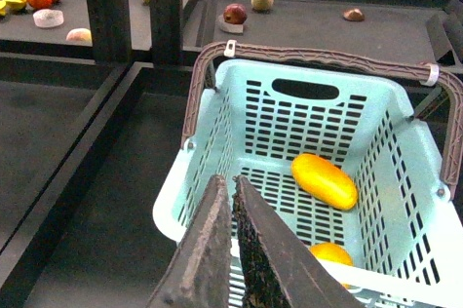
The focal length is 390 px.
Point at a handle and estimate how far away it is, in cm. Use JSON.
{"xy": [456, 92], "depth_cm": 39.3}
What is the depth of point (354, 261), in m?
0.541
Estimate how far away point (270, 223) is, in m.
0.079
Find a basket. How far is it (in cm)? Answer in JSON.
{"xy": [268, 113], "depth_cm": 67.2}
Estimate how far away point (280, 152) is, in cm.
70.2
